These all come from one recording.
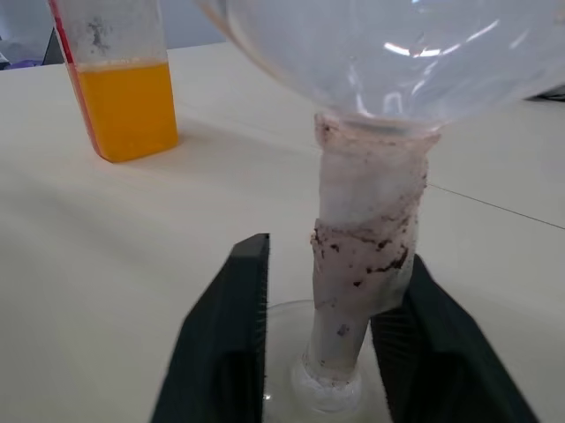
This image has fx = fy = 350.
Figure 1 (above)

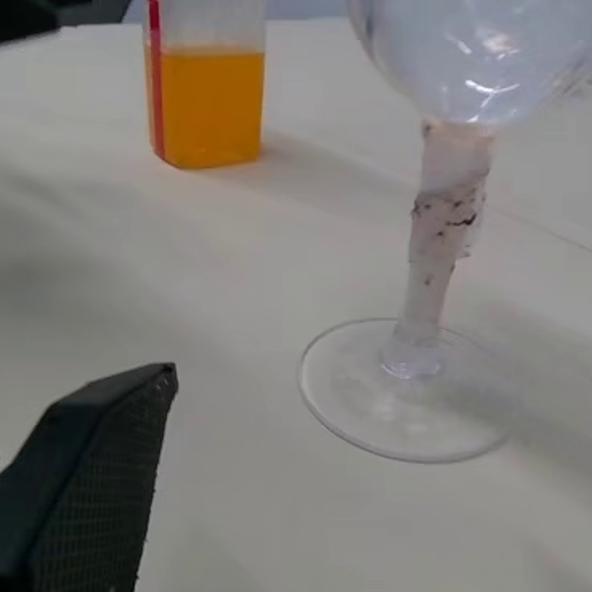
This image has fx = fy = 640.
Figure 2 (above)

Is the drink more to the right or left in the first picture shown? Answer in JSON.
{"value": "left"}
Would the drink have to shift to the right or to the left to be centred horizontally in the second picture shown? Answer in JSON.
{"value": "right"}
